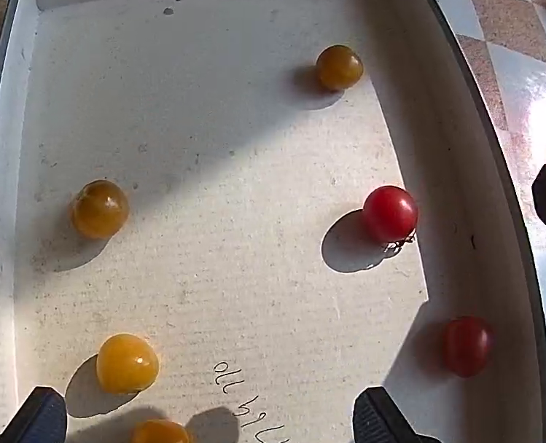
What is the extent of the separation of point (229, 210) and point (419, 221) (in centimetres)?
8.3

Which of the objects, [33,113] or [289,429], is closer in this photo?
[289,429]

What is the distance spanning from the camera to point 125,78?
0.198 meters

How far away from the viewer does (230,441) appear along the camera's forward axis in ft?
0.494

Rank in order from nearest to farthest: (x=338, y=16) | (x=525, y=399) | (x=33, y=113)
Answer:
1. (x=525, y=399)
2. (x=33, y=113)
3. (x=338, y=16)

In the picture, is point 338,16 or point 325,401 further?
point 338,16

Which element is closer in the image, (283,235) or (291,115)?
(283,235)

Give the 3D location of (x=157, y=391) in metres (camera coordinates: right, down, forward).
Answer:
(-0.042, 0.062, 0.153)

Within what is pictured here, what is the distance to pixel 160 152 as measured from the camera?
0.611 feet

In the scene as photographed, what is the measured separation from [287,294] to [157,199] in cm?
6.5

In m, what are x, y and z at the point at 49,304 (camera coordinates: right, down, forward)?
(-0.087, 0.032, 0.159)

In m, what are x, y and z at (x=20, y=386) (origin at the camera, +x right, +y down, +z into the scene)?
(-0.098, 0.064, 0.147)

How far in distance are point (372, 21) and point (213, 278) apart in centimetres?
16.9

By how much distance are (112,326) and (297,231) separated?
0.082 metres

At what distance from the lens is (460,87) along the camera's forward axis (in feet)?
0.636

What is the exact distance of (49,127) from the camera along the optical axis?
0.186 m

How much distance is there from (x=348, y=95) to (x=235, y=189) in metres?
0.075

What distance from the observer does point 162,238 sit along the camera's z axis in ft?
0.568

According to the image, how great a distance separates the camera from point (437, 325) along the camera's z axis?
0.177 m

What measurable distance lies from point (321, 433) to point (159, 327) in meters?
0.074

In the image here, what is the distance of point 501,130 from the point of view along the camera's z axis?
8.73 inches

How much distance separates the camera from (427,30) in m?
0.212

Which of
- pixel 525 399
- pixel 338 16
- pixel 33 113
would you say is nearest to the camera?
pixel 525 399
